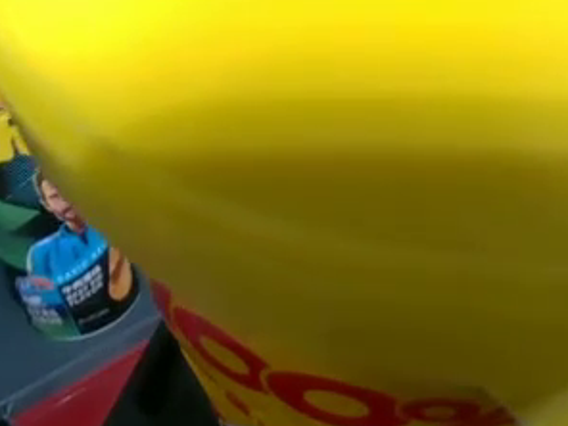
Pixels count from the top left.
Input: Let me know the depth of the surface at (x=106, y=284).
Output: 32.2 centimetres
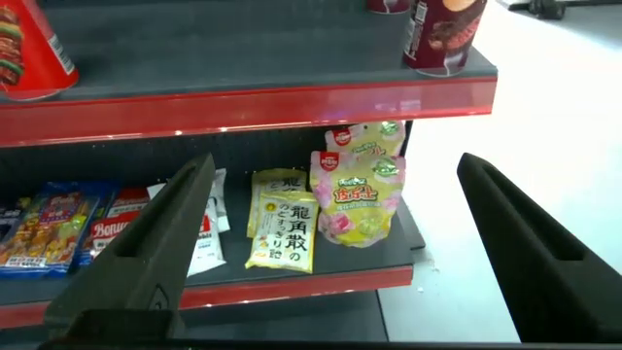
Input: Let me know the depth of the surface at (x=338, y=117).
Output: 33.2 centimetres
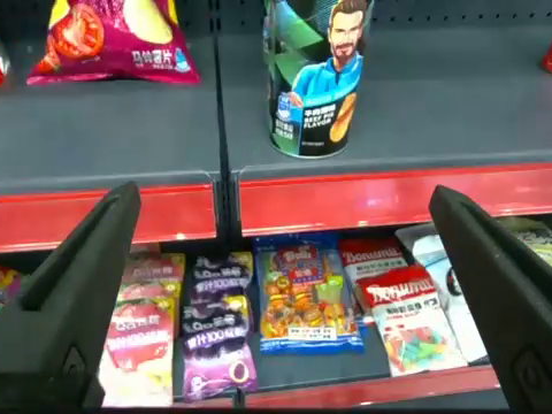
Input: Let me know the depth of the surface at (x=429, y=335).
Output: 60.8 centimetres
